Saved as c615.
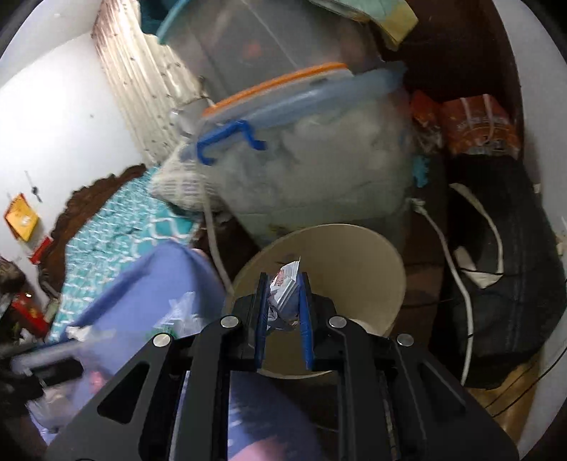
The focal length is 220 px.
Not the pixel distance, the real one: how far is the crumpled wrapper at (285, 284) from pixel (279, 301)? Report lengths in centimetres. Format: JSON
{"value_cm": 1.0}
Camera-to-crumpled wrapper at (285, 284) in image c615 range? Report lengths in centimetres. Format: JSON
{"value_cm": 11.8}
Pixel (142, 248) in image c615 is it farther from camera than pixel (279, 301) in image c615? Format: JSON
{"value": true}
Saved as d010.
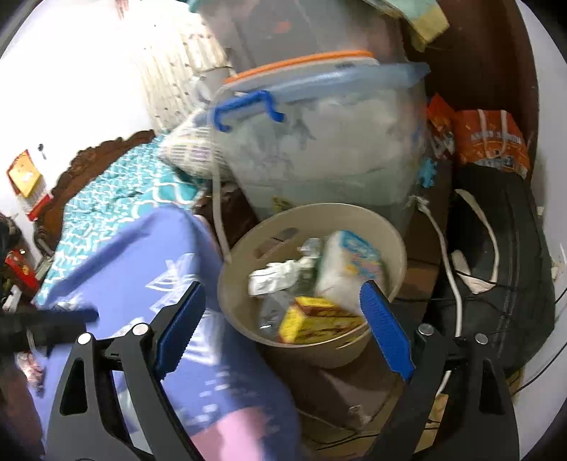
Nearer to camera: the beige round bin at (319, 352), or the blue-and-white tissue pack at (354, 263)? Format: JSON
{"value": "beige round bin"}
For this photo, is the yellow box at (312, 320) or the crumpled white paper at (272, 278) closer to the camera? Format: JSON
{"value": "yellow box"}
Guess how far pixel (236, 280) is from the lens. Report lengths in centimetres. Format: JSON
{"value_cm": 28.2}
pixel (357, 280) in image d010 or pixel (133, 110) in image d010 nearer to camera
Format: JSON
{"value": "pixel (357, 280) in image d010"}
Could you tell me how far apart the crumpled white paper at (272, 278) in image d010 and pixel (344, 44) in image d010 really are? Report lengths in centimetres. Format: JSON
{"value_cm": 36.0}
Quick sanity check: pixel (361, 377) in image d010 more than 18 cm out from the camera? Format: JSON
{"value": true}
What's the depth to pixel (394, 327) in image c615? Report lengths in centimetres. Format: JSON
{"value_cm": 33.6}
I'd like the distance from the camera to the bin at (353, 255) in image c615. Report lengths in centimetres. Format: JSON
{"value_cm": 29.5}
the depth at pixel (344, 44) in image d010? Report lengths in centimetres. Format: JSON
{"value_cm": 23.0}
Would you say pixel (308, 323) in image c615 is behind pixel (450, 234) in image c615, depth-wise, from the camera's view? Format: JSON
{"value": false}
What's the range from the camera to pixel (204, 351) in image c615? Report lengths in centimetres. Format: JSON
{"value_cm": 6.2}
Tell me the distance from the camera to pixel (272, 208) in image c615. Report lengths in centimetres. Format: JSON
{"value_cm": 42.4}
